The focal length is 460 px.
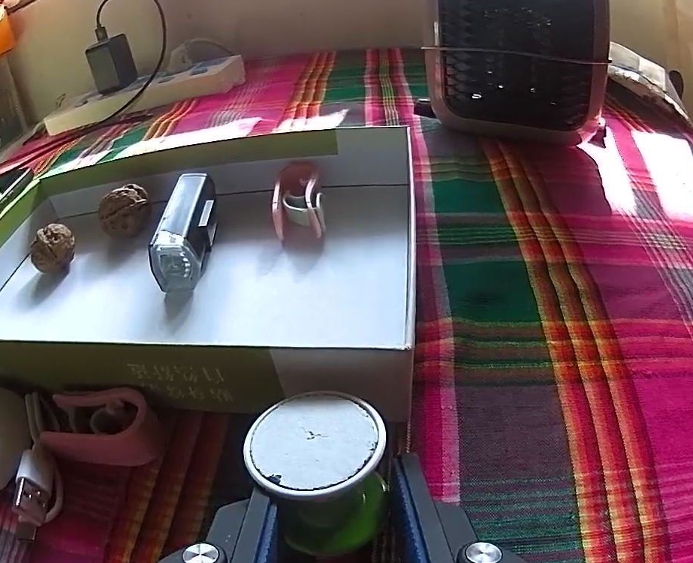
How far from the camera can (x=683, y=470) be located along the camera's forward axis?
113mm

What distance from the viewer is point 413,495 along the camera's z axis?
91 mm

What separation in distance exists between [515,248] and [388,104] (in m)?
0.210

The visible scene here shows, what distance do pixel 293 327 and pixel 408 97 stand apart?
0.278 m

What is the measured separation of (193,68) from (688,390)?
52.6 cm

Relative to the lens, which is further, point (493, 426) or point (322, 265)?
point (322, 265)

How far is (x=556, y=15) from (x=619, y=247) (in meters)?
0.142

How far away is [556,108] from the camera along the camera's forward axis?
0.836 ft

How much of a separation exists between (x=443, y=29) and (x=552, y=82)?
0.073m

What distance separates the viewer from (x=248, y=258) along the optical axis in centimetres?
21.1

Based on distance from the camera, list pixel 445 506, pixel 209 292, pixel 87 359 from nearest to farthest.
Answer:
pixel 445 506, pixel 87 359, pixel 209 292

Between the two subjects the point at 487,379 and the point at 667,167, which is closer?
the point at 487,379

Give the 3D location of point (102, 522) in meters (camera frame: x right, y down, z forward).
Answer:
(-0.080, 0.076, 0.120)

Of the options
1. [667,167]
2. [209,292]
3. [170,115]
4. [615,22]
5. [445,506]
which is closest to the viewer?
[445,506]

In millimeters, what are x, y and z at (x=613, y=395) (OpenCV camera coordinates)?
(94, 37, 139)

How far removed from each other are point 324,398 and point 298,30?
541mm

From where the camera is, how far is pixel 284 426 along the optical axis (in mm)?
108

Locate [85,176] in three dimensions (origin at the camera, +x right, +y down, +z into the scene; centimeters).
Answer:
(-16.3, -7.2, 25.6)

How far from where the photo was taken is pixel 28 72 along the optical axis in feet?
1.746

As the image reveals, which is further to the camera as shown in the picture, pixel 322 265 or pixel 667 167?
pixel 667 167

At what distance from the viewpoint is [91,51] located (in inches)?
17.02

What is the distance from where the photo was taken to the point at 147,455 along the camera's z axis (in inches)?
5.31

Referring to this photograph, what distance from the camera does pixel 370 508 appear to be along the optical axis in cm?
10.7
